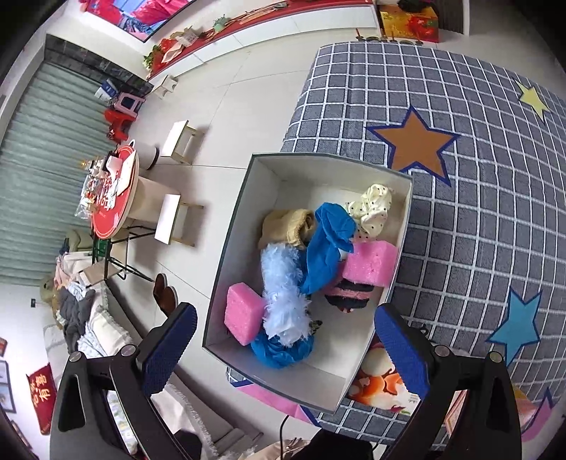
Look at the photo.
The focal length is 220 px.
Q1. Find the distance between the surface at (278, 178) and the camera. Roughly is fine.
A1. 14 in

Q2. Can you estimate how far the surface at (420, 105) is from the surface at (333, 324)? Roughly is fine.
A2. 16 in

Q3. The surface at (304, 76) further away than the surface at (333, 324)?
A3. Yes

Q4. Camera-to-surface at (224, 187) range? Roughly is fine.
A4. 47 in

